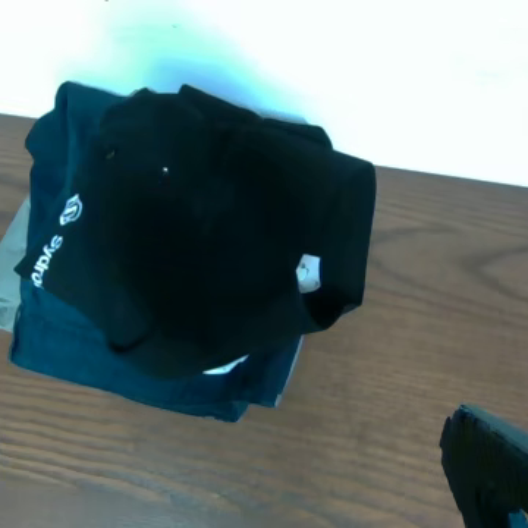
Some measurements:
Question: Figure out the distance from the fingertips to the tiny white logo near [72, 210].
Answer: 27.0 cm

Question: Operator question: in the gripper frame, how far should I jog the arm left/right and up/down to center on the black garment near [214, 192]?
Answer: 0.4 cm left, 3.5 cm down

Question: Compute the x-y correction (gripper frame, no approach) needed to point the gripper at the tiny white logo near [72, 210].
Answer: 10.4 cm left, 4.1 cm down

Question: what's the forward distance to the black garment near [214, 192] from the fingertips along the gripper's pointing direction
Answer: 26.7 cm

